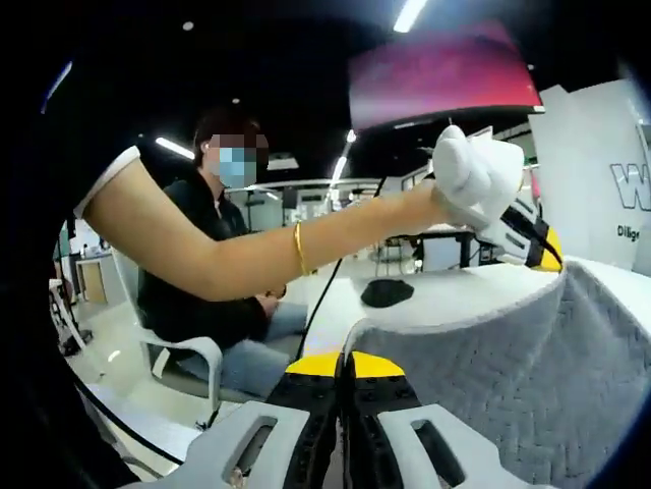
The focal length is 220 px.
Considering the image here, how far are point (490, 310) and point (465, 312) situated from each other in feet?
0.17

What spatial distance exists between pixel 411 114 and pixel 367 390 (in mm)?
666

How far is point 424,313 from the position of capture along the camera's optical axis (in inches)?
12.10

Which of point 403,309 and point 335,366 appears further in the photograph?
point 403,309

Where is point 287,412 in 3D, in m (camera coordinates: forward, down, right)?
(0.056, 0.052, -0.016)

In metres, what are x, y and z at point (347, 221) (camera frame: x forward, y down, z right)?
(0.222, -0.034, 0.011)

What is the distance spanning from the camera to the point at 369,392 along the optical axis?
0.231 ft

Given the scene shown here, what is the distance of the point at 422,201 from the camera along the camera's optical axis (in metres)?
0.18

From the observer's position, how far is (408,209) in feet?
0.63

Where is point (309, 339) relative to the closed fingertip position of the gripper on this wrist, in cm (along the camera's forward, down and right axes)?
(12.2, 5.0, -4.5)

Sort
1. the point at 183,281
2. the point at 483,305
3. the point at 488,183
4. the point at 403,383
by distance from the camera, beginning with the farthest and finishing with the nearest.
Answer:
the point at 483,305 > the point at 183,281 > the point at 488,183 > the point at 403,383

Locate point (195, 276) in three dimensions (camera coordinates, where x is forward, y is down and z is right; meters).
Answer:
(0.224, 0.028, -0.174)

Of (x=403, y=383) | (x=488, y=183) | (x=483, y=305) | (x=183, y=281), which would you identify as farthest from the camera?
(x=483, y=305)

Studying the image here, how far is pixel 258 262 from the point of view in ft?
0.78

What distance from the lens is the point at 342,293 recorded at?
16.70 inches

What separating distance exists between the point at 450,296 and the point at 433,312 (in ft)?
0.28

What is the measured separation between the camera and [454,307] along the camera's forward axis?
316 mm

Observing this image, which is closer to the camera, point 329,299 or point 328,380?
point 328,380

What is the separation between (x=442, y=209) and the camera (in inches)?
6.75

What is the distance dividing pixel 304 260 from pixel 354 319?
127 millimetres

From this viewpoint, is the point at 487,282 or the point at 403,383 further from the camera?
the point at 487,282

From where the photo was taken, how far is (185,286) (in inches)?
8.89

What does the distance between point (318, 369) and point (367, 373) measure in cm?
2.2

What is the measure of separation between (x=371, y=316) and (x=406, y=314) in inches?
2.12

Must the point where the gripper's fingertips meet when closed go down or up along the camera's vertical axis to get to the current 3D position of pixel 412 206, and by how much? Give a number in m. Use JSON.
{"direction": "up", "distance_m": 0.100}

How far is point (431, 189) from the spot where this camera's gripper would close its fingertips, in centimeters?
14.1

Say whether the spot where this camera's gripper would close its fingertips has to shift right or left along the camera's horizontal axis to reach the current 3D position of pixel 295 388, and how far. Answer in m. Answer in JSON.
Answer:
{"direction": "left", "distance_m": 0.028}
